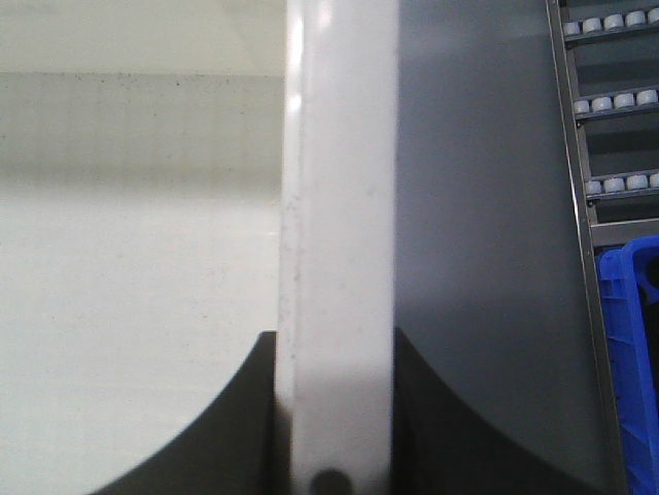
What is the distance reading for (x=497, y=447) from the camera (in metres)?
0.073

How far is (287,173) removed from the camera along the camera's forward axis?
0.081 meters

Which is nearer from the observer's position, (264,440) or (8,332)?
(264,440)

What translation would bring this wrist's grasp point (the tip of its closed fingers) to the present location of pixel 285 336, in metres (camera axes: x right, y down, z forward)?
(-0.007, -0.014, -0.042)

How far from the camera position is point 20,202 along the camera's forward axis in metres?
0.311

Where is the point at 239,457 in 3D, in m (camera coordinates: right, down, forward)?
(-0.013, 0.032, 0.073)

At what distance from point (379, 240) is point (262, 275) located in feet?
0.763

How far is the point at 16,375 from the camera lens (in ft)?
1.007

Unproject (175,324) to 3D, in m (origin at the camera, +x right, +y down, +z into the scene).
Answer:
(-0.089, 0.052, 0.291)

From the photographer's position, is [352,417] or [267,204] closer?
[352,417]

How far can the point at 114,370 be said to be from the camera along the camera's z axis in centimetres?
29.0

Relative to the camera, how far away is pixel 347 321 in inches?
3.09

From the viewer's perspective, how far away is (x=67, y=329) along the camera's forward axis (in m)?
0.280

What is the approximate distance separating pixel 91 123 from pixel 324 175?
30.5 cm

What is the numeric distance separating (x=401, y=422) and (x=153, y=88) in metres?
0.305

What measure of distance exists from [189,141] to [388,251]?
256 mm

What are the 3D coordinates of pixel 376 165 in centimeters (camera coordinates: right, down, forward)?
(0.7, -1.0, 7.9)

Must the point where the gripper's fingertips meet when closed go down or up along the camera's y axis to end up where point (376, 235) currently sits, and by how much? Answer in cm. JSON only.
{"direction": "up", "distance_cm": 2.9}

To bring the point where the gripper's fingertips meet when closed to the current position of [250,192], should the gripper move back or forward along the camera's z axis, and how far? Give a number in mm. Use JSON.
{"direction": "forward", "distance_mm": 179}

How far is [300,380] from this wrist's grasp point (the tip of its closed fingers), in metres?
0.043

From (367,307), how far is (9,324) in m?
0.296

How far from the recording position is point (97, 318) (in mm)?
279

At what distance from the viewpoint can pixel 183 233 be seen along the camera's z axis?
293 mm

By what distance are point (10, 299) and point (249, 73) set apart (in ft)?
0.628

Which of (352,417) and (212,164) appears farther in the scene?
(212,164)
